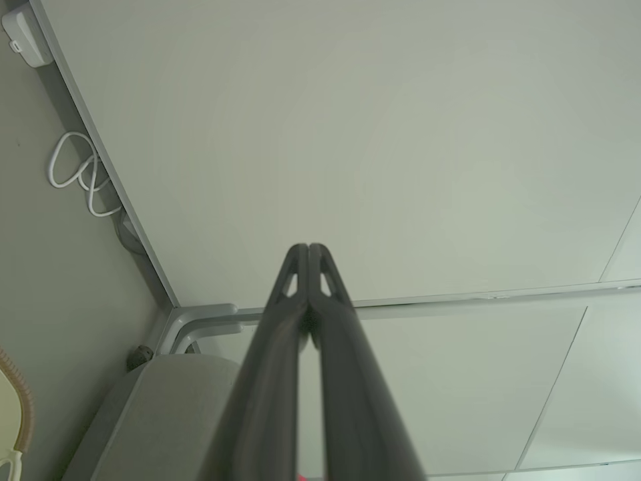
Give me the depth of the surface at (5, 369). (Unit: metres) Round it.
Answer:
0.35 metres
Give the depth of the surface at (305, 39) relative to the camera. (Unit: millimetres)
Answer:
543 millimetres
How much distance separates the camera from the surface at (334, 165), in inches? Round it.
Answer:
27 inches
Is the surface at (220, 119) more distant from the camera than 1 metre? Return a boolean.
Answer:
false
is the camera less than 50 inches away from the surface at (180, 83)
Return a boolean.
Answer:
true
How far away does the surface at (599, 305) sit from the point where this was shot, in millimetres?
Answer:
863 millimetres
